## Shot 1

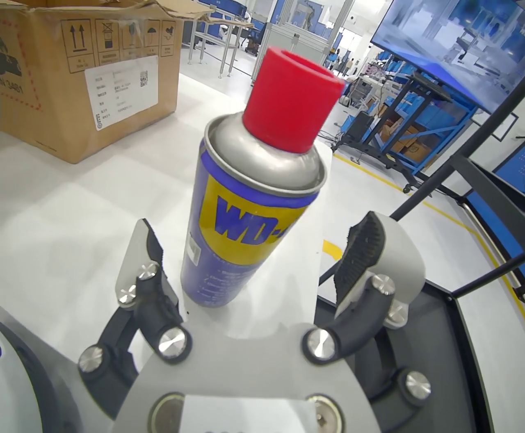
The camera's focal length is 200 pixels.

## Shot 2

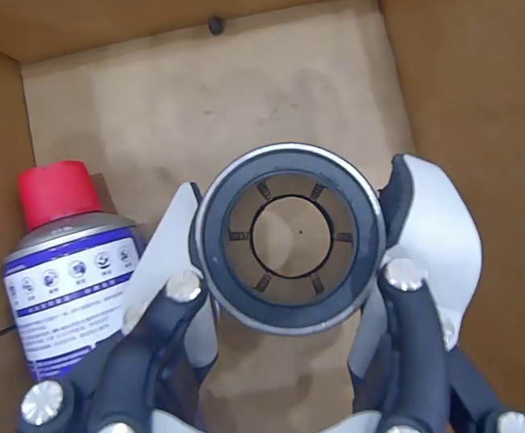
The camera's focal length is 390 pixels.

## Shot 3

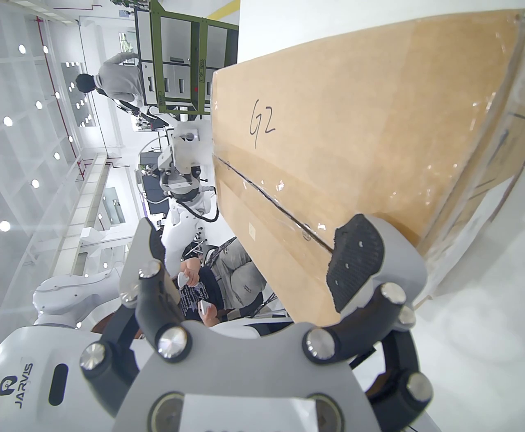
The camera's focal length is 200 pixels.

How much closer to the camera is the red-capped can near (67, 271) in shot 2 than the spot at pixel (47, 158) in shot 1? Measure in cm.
6.3 centimeters

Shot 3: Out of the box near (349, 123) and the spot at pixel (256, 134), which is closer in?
the box near (349, 123)

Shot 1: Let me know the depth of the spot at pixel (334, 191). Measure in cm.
roughly 170.5 centimeters

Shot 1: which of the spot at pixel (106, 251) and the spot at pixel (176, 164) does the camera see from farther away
the spot at pixel (176, 164)

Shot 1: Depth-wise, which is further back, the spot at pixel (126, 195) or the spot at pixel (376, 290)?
the spot at pixel (126, 195)

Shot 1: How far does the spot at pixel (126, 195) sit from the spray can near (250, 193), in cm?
roughly 22.0 centimeters

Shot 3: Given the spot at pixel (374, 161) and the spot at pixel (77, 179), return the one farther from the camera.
the spot at pixel (77, 179)

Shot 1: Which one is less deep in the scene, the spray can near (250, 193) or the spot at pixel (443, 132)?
the spray can near (250, 193)

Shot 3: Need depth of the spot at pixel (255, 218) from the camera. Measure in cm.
roughly 23.6 centimeters

